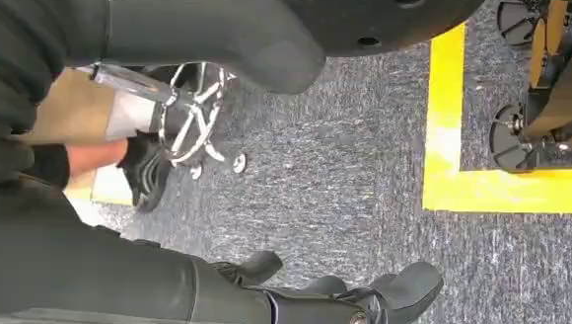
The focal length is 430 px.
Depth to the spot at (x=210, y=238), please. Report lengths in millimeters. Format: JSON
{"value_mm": 1128}
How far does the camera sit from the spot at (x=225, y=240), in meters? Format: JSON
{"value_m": 1.081}
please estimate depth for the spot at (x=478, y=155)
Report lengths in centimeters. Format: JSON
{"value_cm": 62.5}
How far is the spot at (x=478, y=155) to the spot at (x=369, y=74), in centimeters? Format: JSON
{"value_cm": 28.7}
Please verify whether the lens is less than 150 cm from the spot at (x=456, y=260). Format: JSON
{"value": true}
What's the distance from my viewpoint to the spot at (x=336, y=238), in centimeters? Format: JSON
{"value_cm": 81.0}
